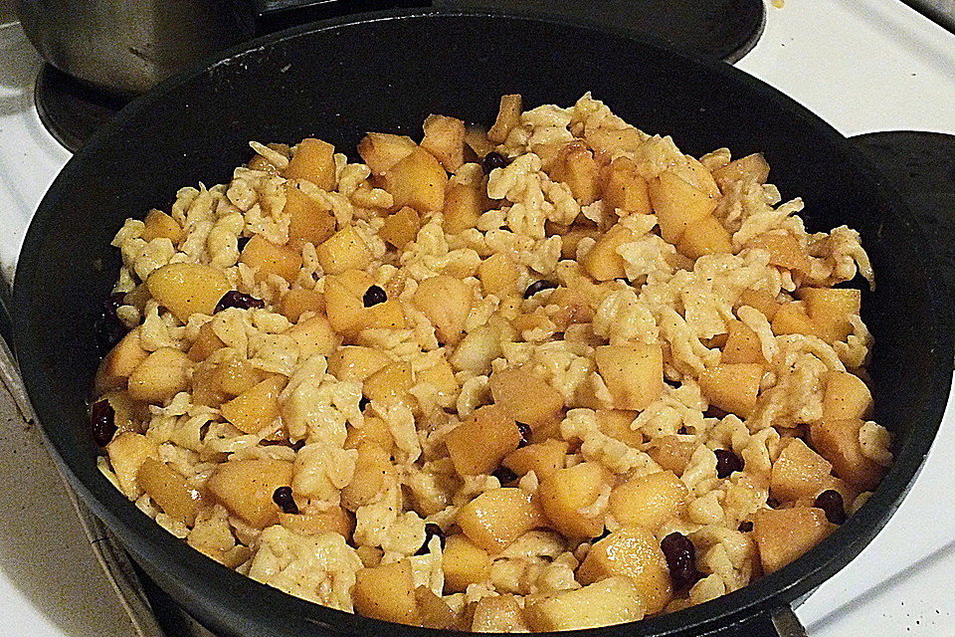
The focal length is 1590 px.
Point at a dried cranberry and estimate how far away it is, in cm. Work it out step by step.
Location: (109, 322)
Opposite edges: (104, 353), (116, 292)
Apparent span = sqrt((116 - 104)**2 + (353 - 292)**2) = 62 px
Real span ~ 2.0 cm
Depth = focal length * real span / apparent span = 1590 * 2.0 / 62 = 51.3 cm
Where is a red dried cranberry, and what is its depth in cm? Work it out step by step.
Location: (680, 560)
Opposite edges: (672, 532), (688, 589)
Apparent span = sqrt((688 - 672)**2 + (589 - 532)**2) = 59 px
Real span ~ 1.6 cm
Depth = focal length * real span / apparent span = 1590 * 1.6 / 59 = 43.1 cm
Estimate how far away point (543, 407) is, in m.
0.47
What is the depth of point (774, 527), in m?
0.44
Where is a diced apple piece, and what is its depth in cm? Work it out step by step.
Location: (588, 607)
Opposite edges: (525, 616), (642, 597)
Apparent span = sqrt((642 - 525)**2 + (616 - 597)**2) = 119 px
Real span ~ 3.1 cm
Depth = focal length * real span / apparent span = 1590 * 3.1 / 119 = 41.4 cm
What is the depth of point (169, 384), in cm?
48.5
